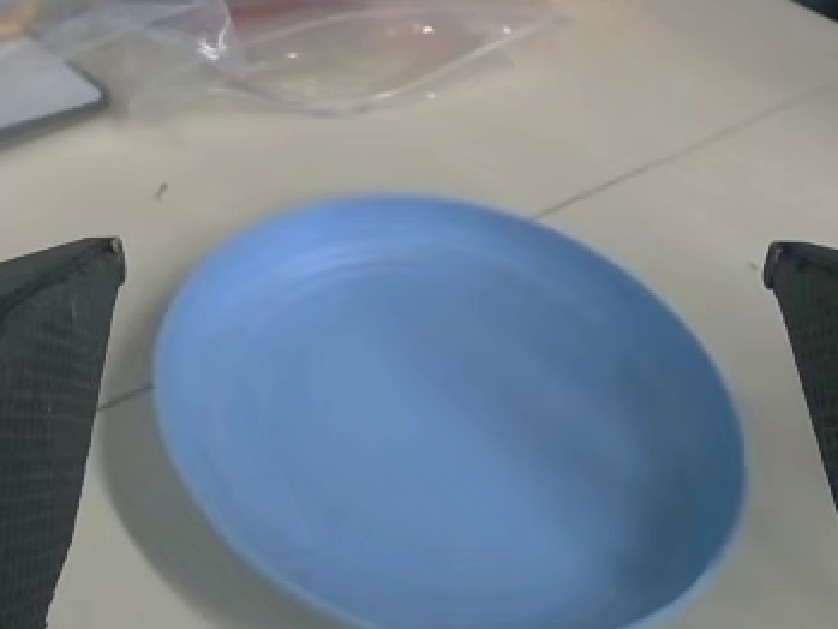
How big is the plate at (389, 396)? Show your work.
Physical span ≈ 18.3 cm
Endpoints: (179, 291), (716, 560)
Span in the image = √((716 - 179)² + (560 - 291)²) = 601 px
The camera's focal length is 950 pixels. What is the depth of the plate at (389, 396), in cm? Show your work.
Depth = focal length × physical span / span in the image = 950 × 18.3 / 601 = 28.9 cm
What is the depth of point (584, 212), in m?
0.436
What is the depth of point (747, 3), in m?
0.695
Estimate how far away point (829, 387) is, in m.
0.092
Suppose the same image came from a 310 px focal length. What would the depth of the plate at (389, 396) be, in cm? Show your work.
Depth = focal length × physical span / span in the image = 310 × 18.3 / 601 = 9.4 cm
